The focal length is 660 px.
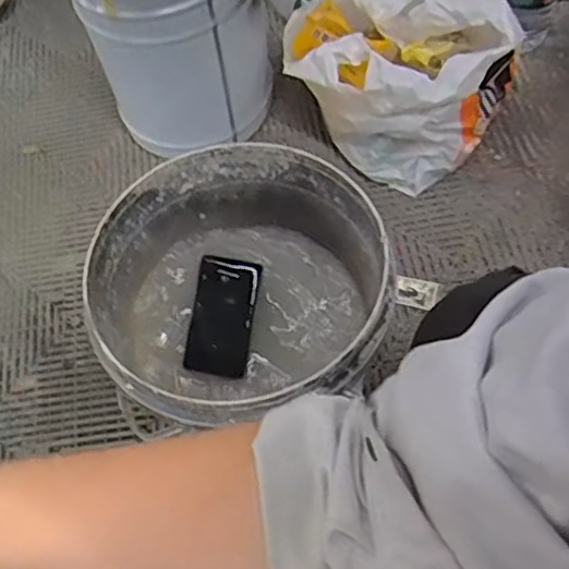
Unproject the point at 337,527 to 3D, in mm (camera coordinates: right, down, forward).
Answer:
(25, 117, 316)

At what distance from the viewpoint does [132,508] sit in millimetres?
346

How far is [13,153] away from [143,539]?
981 millimetres

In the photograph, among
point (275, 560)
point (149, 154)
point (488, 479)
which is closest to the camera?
point (488, 479)

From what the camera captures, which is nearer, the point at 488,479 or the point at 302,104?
the point at 488,479

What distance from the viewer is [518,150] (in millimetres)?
1044

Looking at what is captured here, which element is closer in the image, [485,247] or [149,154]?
[485,247]

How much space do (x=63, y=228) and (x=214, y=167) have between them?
480 millimetres

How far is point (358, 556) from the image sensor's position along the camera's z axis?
0.312 metres

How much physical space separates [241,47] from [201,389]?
0.505 m

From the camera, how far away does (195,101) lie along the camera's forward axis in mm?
1002

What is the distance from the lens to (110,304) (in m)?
0.673

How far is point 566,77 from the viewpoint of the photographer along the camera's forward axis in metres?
1.097

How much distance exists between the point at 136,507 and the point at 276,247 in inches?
18.40

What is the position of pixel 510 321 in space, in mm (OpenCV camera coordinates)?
(94, 16, 289)

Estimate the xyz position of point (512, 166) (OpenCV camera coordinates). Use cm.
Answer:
(33.3, -17.3, 103.1)

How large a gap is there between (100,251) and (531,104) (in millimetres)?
761

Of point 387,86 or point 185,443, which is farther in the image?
point 387,86

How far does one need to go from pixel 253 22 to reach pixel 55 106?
43.9 cm

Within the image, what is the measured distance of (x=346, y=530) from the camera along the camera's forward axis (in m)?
0.315

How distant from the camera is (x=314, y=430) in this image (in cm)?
35.0

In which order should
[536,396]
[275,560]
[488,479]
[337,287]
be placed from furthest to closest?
[337,287], [275,560], [488,479], [536,396]

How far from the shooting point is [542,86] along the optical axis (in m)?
1.106
